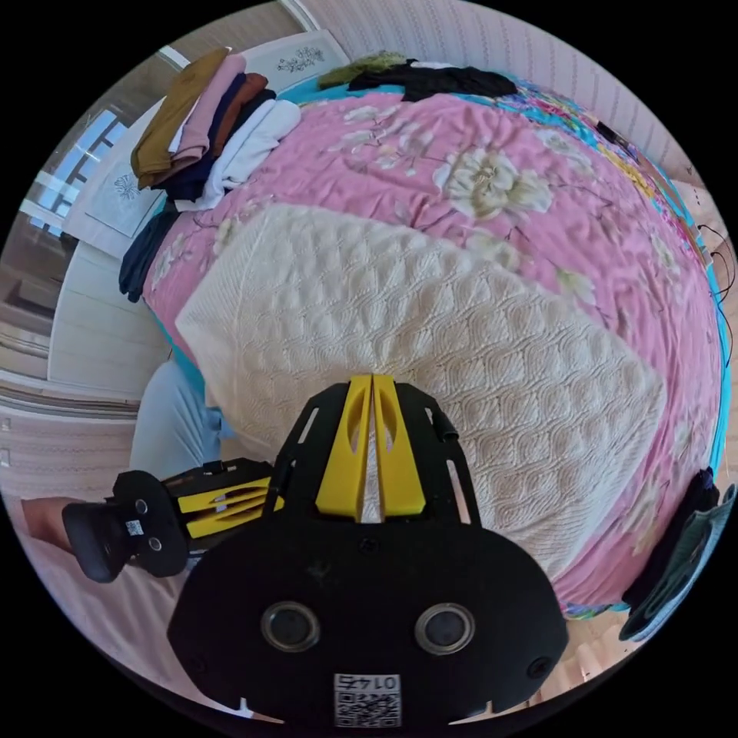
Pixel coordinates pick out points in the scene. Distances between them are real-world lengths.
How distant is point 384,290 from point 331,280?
0.163 feet

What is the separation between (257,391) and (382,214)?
25.4cm

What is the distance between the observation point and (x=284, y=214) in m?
0.200

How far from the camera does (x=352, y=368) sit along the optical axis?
0.169 metres

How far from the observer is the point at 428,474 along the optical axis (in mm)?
67

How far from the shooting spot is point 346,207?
9.46 inches

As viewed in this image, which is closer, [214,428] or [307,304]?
[307,304]

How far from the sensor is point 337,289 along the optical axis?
0.173 meters

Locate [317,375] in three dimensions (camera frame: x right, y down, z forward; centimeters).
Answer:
(-4.5, -0.2, 17.9)

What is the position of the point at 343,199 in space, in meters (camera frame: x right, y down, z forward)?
(-0.039, -0.252, 0.244)

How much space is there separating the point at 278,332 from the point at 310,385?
0.198 ft

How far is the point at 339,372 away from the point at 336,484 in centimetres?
11.5

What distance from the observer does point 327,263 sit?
17.7cm

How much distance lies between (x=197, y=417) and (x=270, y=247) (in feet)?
1.135

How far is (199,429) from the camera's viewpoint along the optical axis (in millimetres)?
333

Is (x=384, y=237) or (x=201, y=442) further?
(x=201, y=442)

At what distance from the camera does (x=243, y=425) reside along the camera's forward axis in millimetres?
217

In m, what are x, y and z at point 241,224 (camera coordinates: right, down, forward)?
(-0.221, -0.261, 0.276)

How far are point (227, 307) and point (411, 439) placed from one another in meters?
0.233

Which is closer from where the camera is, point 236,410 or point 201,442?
point 236,410

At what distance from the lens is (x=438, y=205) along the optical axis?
207mm
